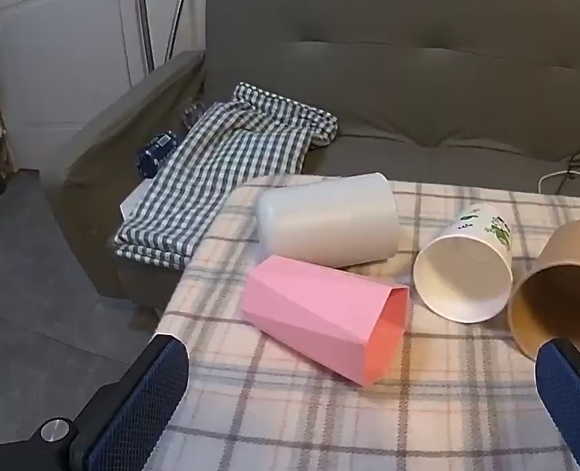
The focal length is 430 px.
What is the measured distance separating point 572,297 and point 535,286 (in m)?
0.044

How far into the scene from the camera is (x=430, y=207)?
0.410 meters

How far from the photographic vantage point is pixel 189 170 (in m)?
0.811

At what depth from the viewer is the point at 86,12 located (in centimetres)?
115.5

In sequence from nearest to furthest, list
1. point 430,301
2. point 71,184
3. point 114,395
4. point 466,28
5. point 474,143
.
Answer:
point 114,395 → point 430,301 → point 71,184 → point 466,28 → point 474,143

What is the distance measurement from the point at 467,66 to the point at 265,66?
0.480 metres

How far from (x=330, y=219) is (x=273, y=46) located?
0.791 meters

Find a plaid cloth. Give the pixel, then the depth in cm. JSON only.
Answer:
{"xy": [377, 452], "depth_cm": 22.2}

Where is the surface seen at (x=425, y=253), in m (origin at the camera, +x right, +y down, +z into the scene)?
(0.093, 0.013, 0.285)

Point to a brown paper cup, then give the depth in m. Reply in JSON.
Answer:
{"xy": [578, 300], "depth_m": 0.282}

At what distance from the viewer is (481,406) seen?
236mm

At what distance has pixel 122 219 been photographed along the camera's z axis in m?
0.831

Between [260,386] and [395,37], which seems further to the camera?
[395,37]

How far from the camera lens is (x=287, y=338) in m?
0.266

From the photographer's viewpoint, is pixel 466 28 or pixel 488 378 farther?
pixel 466 28

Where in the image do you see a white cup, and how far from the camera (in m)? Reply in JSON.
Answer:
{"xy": [331, 220], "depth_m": 0.308}

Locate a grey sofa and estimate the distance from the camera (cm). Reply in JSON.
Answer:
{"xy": [432, 71], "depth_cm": 87.9}

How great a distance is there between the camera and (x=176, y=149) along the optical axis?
32.76 inches

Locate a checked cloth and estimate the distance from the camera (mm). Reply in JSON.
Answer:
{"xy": [231, 154], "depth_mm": 830}

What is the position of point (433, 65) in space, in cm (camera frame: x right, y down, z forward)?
(31.7, -38.7, 87.3)

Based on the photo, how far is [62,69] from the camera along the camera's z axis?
130.9 cm

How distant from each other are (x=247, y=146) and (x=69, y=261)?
73.3cm

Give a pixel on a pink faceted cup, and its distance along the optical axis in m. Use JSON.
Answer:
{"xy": [328, 317], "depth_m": 0.245}
